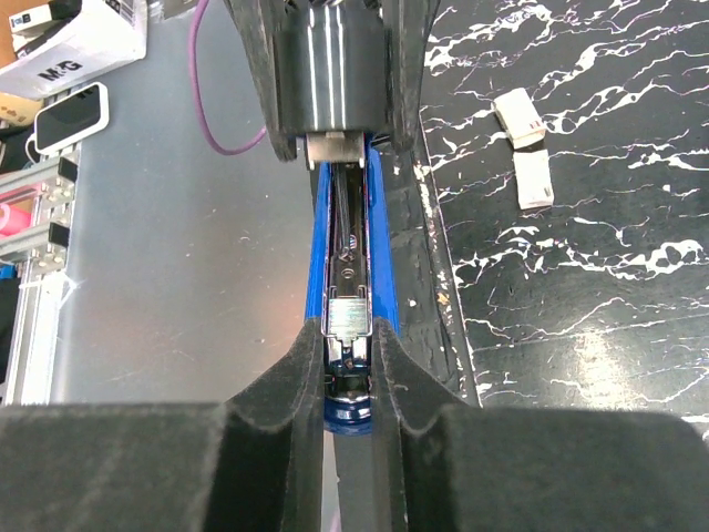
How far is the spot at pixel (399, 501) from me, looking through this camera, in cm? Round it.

~6 cm

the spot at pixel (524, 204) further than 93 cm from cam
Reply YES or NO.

NO

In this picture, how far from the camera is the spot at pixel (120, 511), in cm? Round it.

~3 cm

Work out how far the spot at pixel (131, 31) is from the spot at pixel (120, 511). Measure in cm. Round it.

~81 cm

